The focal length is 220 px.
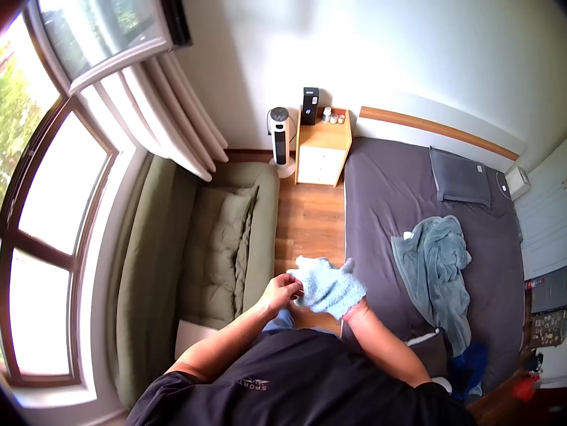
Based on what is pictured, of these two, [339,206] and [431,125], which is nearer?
[431,125]

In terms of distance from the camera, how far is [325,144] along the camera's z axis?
1326 millimetres

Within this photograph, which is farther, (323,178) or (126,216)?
(323,178)

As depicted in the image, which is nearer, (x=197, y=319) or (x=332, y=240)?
(x=197, y=319)

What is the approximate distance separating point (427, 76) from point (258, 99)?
189.1cm

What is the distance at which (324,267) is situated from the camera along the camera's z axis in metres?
0.48

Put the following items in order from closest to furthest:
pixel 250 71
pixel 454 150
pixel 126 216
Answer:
1. pixel 126 216
2. pixel 250 71
3. pixel 454 150

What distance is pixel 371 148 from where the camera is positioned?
1317 mm

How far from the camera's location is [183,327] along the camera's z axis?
1.19 metres

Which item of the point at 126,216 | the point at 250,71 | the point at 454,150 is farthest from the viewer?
the point at 454,150

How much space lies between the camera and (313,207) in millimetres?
1662

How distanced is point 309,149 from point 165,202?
94.3cm

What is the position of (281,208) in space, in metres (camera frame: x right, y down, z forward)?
(-0.019, -0.036, 1.705)

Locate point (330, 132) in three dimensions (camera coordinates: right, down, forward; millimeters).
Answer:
(301, -523, 1332)

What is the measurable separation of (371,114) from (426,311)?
48.52 inches

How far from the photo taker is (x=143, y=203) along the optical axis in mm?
995

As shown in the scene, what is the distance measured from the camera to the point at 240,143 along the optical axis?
5.086ft

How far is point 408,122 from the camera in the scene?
1223 mm

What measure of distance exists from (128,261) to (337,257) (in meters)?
1.30

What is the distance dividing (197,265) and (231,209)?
1.463 ft

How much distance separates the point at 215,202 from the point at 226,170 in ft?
0.82

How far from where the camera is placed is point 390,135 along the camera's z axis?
1.29 m

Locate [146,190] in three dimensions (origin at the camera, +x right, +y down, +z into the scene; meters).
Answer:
(-0.750, -0.118, 1.015)
